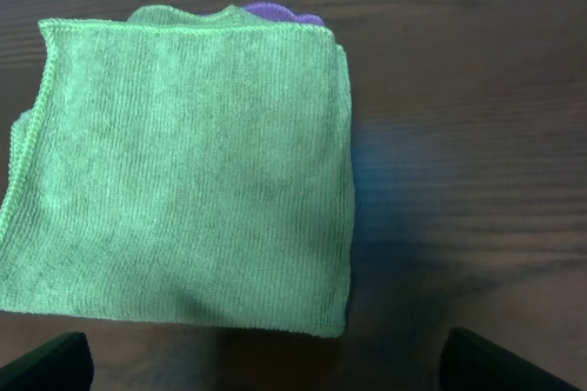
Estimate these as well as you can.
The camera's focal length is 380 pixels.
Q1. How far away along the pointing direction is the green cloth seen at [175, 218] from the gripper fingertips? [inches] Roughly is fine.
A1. 3

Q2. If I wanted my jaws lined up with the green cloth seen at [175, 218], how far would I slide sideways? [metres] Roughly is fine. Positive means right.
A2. -0.03

